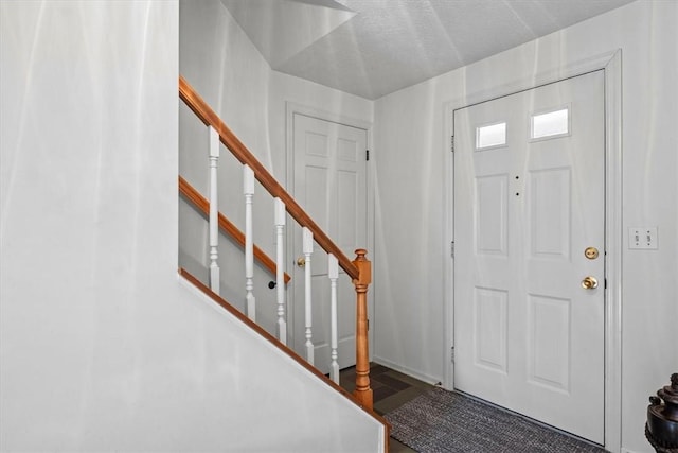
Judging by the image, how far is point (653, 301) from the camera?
1.84 meters

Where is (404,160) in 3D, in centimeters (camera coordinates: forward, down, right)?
(305, -53, 52)

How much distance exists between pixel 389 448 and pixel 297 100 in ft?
7.68

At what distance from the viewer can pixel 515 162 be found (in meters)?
2.38

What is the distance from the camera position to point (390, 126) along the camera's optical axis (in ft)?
10.4

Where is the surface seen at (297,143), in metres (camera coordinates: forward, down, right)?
(2.82, -0.61, -0.31)

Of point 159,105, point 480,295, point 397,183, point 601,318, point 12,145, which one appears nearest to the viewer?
point 12,145

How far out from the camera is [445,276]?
2777 mm

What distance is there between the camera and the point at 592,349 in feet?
6.79

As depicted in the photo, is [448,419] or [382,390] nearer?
[448,419]

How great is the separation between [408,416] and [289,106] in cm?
225

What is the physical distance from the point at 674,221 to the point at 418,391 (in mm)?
1840

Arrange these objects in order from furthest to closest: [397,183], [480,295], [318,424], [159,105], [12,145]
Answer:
[397,183] > [480,295] > [318,424] > [159,105] > [12,145]

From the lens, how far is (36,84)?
3.70 ft

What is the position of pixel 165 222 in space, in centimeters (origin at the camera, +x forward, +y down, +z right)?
(134, -1, -61)

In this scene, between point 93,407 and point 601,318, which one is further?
point 601,318

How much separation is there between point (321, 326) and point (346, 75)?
74.4 inches

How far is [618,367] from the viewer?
1.95m

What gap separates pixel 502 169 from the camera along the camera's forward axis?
96.3 inches

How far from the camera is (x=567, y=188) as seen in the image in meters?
2.16

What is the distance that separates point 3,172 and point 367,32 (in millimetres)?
1854

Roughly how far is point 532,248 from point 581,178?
1.58ft

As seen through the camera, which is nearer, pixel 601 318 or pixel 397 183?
pixel 601 318
